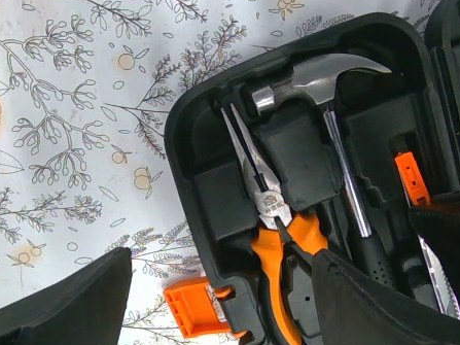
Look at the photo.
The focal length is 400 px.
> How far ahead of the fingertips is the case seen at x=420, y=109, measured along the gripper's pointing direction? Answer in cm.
About 9.2 cm along the axis.
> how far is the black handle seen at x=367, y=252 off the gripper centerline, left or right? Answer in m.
Probably 0.085 m right.
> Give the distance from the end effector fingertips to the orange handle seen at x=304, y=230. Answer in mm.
I'd put it at 87 mm.
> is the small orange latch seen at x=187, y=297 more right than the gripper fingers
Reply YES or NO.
NO
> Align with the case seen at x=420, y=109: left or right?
Right for the case seen at x=420, y=109.
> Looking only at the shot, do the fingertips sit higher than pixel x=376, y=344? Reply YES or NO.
YES.
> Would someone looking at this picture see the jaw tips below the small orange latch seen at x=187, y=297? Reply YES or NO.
NO.
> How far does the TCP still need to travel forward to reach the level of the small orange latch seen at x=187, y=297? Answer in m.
0.037 m.
